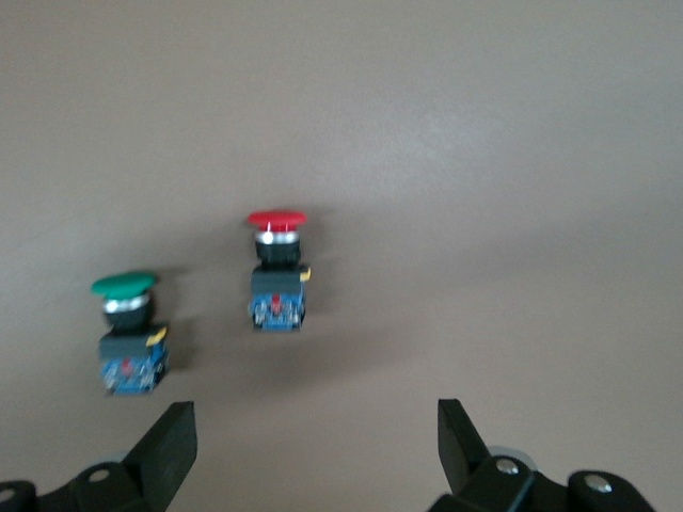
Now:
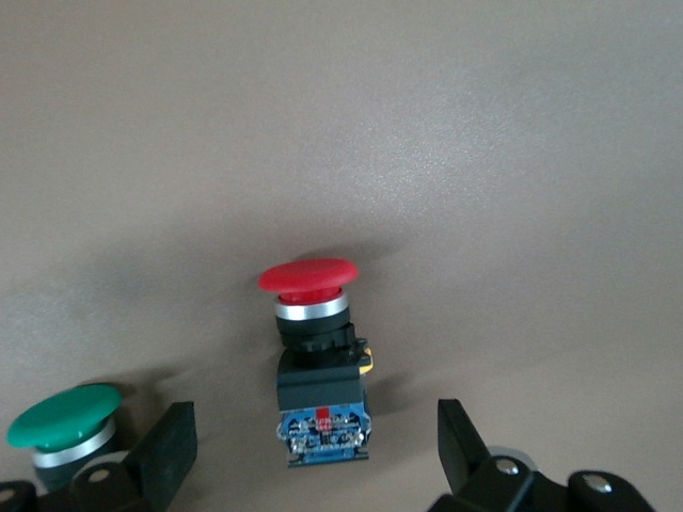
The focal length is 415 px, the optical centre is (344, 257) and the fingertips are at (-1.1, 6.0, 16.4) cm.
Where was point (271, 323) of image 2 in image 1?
[251, 247]
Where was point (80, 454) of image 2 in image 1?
[131, 308]
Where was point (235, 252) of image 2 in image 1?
[233, 199]
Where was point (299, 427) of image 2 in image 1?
[261, 306]
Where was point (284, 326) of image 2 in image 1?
[258, 247]
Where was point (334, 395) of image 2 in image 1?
[284, 290]
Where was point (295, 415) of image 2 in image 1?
[259, 299]
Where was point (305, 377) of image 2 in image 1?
[268, 277]
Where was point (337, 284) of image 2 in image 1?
[294, 224]
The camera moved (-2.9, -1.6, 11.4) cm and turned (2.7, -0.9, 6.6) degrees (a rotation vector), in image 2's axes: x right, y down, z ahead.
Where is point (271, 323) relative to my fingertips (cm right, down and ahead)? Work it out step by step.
Same point in image 1: (251, 247)
Lens distortion: small
With the camera's turn undone = (251, 247) rotated by (-2.7, 0.9, -6.6) degrees = (258, 277)
Parallax in y = 277 − 323 = -46 px
Pixels from centre = 277 − 257 = 20 px
Depth = (focal length × move down − pixels from centre × move ahead) ÷ parallax = (415 × (-1.6) − 20 × 11.4) ÷ (-46) = (-664 − 228) ÷ (-46) = -892 ÷ (-46) = 19.4 cm
Right of the camera = (x − centre x) × depth ÷ focal length = (271 − 344) × 19.4 ÷ 415 = -3.4 cm
Down from the camera = (y − centre y) × depth ÷ focal length = (323 − 257) × 19.4 ÷ 415 = 3.1 cm
From the fingertips = (right, down, depth) − fingertips = (-3.4, 3.1, 19.4) − (-1.1, 6.0, 16.4) = (-2.3, -2.9, 3.0) cm
Between the fingers? no
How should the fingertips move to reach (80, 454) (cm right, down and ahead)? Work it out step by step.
Same point in image 1: (131, 308)
Lens distortion: small
With the camera's turn undone = (131, 308) rotated by (-2.7, 0.9, -6.6) degrees = (146, 351)
Parallax in y = 351 − 454 = -103 px
Pixels from centre = 351 − 257 = 94 px
Depth = (focal length × move down − pixels from centre × move ahead) ÷ parallax = (415 × (-1.6) − 94 × 11.4) ÷ (-103) = (-664 − 1071.6) ÷ (-103) = -1735.6 ÷ (-103) = 16.9 cm
Right of the camera ≈ -10.9 cm
Down from the camera ≈ 8.1 cm
From the fingertips = (right, down, depth) − fingertips = (-10.9, 8.1, 16.9) − (-1.1, 6.0, 16.4) = (-9.8, 2.1, 0.5) cm
Between the fingers? no
